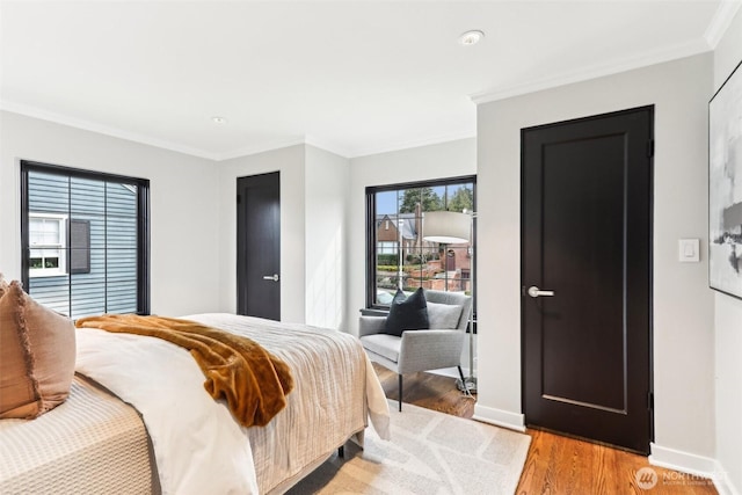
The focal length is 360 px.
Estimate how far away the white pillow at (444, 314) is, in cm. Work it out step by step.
Edges: (427, 310), (462, 310)
Actual size ~ 31.0 cm
Apparent size = 462 - 427 = 35 px
Depth = focal length * actual size / apparent size = 360 * 31.0 / 35 = 318.9 cm
